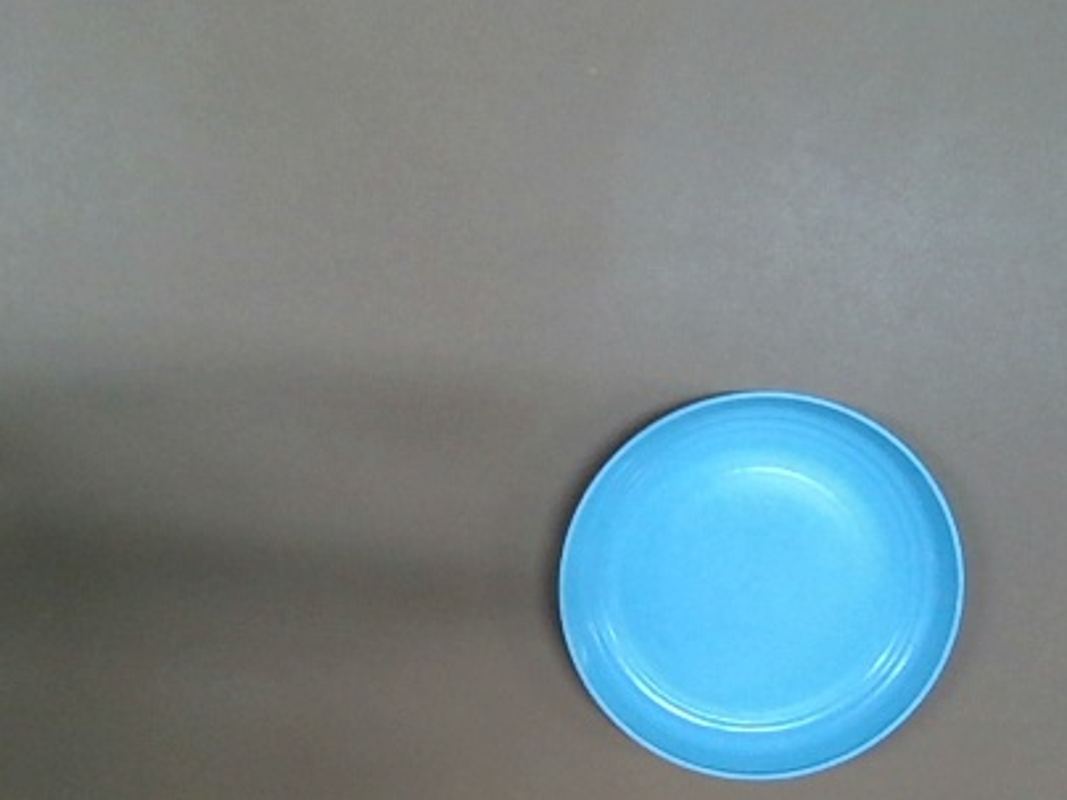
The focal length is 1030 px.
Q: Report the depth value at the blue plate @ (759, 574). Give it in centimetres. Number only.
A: 51.7
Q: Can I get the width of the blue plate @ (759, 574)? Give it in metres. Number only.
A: 0.196
